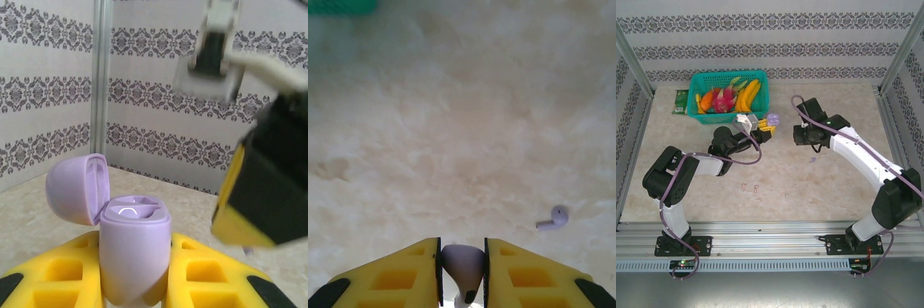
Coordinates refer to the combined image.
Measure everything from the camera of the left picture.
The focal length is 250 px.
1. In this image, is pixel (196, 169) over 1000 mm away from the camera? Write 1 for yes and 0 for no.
0
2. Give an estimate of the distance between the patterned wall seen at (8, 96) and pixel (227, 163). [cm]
53.9 cm
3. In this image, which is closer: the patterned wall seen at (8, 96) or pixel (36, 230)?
Pixel (36, 230)
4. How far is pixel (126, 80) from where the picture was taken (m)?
0.720 m
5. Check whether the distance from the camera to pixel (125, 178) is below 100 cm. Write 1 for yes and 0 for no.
1
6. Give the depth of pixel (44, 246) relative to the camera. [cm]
37.9 cm
